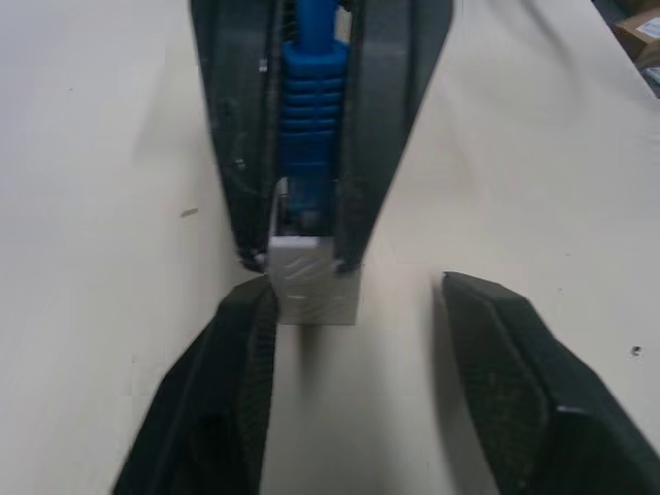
white coupler (x, y) = column 312, row 289
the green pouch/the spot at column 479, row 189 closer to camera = Not found
